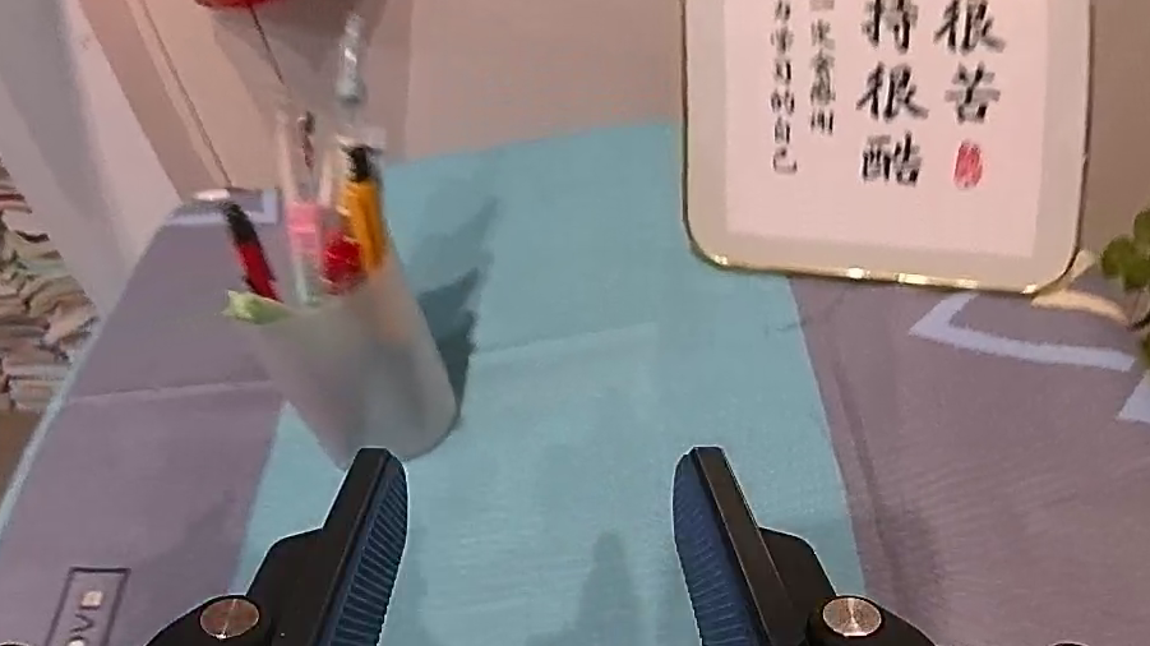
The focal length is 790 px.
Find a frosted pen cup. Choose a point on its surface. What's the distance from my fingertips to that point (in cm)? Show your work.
Where the fingertips would meet: pixel (550, 480), depth ≈ 12.9 cm
Frosted pen cup: pixel (355, 363), depth ≈ 29.3 cm
Forward = object depth - fingertip depth = 29.3 - 12.9 = 16.4 cm
Right of the fingertips ≈ -7.3 cm
Down from the fingertips ≈ 0.1 cm
Straight-line distance = √(forward² + right² + down²) = √(16.4² + (-7.3)² + 0.1²) = 18.0 cm
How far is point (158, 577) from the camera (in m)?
0.30
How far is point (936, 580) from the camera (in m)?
0.23
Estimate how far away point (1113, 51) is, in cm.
60.4
